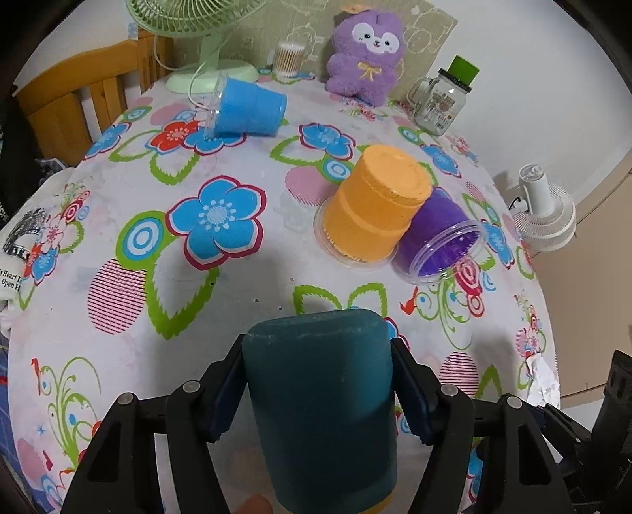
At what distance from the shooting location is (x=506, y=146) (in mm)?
518

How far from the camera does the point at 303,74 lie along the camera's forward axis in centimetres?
38.6

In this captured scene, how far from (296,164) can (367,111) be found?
0.243 m

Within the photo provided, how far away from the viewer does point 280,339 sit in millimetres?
84

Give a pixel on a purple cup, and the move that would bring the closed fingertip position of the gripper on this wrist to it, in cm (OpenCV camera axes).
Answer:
(441,237), offset (8.8, -6.2, 2.7)

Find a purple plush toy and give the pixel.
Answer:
(365,55)

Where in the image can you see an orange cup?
(373, 203)

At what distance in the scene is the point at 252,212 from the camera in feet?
0.640

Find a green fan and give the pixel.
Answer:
(197, 31)

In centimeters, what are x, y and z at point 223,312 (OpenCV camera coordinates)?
(-6.4, 2.5, 15.4)

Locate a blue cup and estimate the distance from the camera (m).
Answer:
(248, 108), 0.198 m

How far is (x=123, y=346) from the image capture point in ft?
0.398

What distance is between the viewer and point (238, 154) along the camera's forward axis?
8.81 inches

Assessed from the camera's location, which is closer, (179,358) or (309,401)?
(309,401)

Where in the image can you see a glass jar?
[441, 103]

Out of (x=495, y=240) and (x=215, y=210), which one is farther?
(x=495, y=240)

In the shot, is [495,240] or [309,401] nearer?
[309,401]

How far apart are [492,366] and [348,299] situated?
177mm

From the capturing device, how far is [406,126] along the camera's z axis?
376mm

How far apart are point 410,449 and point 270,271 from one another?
17.6 centimetres

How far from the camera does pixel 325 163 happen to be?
0.816 feet

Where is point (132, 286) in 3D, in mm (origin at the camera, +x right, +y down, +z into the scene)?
(-137, 8, 141)

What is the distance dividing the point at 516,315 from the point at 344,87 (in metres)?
0.463
